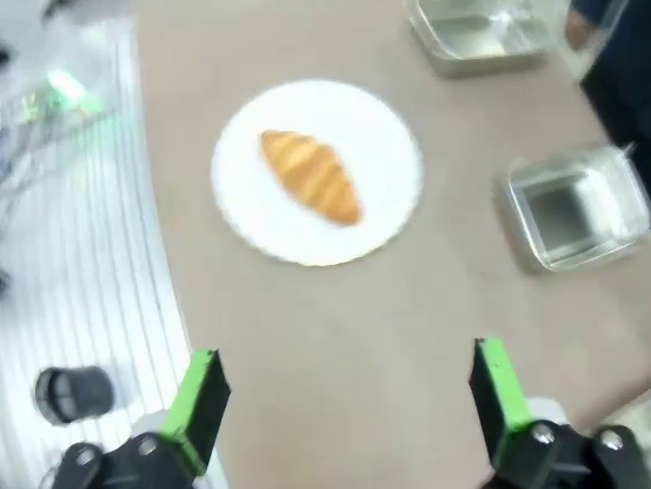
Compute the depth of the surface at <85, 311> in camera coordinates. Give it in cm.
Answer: The depth is 57.3 centimeters.
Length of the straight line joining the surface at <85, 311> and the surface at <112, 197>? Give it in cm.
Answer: I get 18.5 centimeters.
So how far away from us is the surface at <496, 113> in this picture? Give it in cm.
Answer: That's 49.5 centimeters.
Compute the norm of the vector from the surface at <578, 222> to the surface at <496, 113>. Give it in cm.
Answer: About 17.1 centimeters apart.
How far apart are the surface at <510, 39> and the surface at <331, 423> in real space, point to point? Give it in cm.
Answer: I'd say 54.9 centimeters.
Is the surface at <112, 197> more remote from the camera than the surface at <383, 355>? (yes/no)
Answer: Yes.
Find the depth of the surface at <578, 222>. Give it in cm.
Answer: It's about 45.8 centimeters away.
